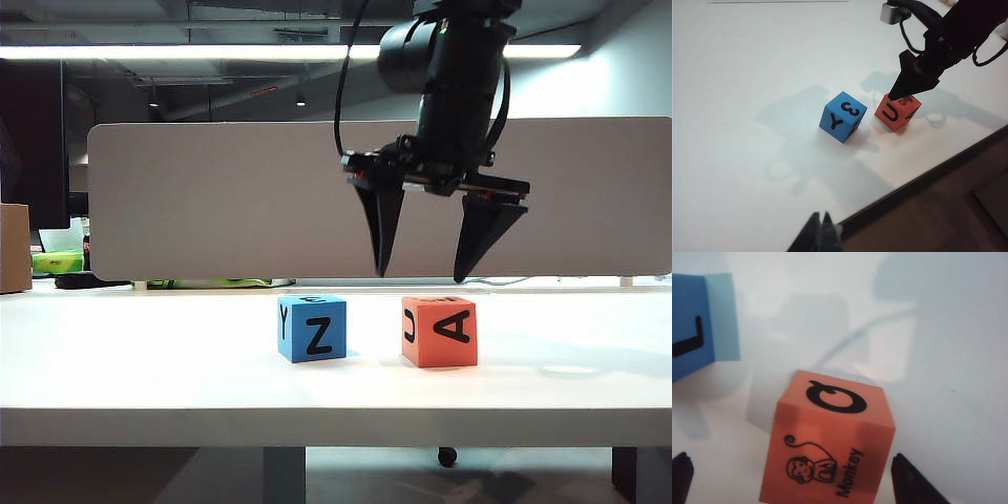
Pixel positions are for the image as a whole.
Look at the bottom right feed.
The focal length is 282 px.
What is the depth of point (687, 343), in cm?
14.3
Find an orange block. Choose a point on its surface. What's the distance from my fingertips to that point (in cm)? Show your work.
Where the fingertips would meet: at (792, 463), depth ≈ 9.6 cm
Orange block: at (828, 445), depth ≈ 11.9 cm
Ahead = object depth - fingertip depth = 11.9 - 9.6 = 2.3 cm
Right of the fingertips ≈ 1.3 cm
Down from the fingertips ≈ 0.1 cm
Total distance = sqrt(ahead^2 + right^2 + down^2) = sqrt(2.3^2 + 1.3^2 + 0.1^2) = 2.6 cm
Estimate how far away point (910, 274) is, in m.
0.148
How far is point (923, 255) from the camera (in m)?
0.146
